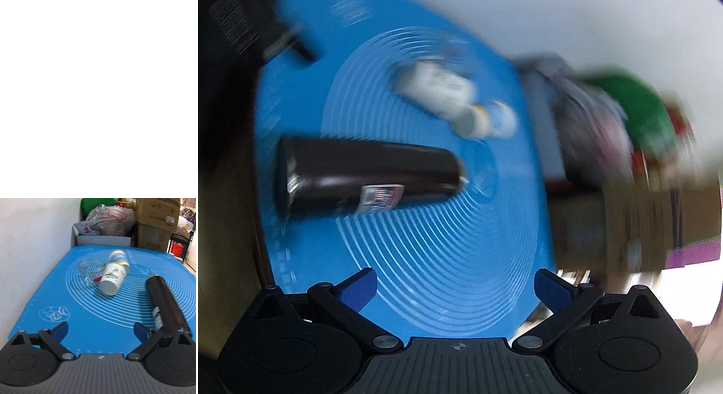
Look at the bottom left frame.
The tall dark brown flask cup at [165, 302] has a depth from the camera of 20 centimetres.
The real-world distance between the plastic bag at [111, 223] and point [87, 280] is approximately 55 centimetres.
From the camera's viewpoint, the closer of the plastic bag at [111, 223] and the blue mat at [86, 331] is the blue mat.
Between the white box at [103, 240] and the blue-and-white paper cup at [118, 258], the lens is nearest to the blue-and-white paper cup.
